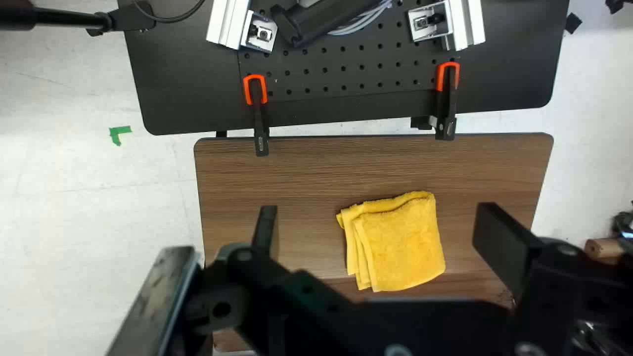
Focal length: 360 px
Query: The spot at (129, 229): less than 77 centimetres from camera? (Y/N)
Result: N
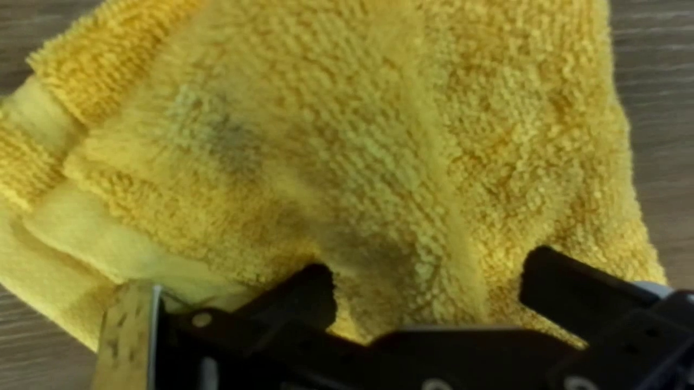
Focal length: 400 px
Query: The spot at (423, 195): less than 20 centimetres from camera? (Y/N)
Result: Y
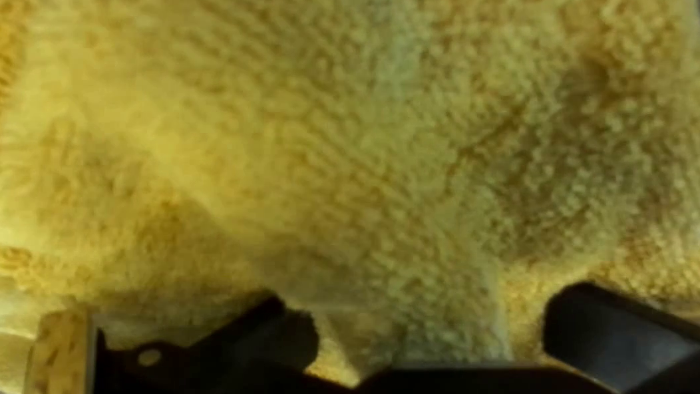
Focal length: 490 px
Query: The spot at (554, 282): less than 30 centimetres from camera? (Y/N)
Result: Y
